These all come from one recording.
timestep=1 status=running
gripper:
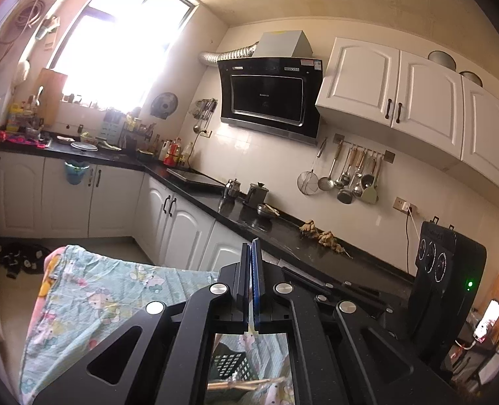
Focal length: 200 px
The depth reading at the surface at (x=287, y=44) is 108.1 cm.
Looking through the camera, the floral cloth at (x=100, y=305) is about 35.7 cm away.
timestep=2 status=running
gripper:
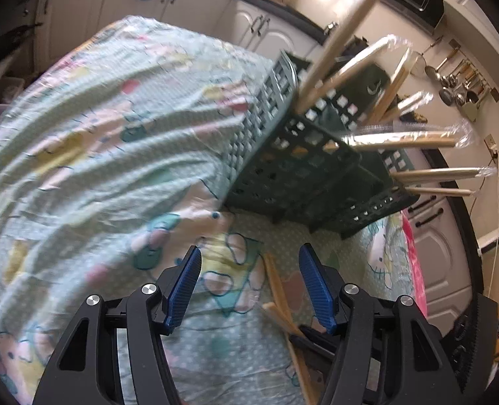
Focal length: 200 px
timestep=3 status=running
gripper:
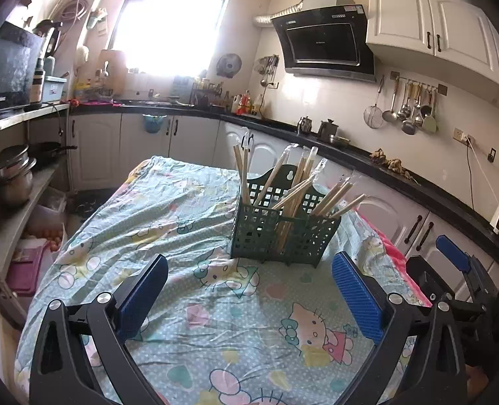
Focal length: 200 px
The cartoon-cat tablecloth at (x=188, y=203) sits 46.7 cm from the camera.
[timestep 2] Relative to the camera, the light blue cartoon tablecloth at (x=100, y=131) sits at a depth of 14.0 cm.
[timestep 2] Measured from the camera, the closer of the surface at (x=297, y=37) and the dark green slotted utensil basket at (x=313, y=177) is the dark green slotted utensil basket at (x=313, y=177).
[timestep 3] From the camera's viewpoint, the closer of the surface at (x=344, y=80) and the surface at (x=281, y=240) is the surface at (x=281, y=240).
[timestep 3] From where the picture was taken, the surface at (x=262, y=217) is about 30.9 cm away.
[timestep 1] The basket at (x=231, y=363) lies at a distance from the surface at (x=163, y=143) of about 191.4 cm.
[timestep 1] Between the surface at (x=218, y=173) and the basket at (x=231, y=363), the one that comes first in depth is the basket at (x=231, y=363).
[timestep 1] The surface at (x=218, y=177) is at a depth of 172.9 cm.
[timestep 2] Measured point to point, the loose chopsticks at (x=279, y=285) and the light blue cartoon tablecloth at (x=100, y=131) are 21.1 cm apart.
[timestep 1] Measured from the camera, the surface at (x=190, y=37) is 162.2 cm away.
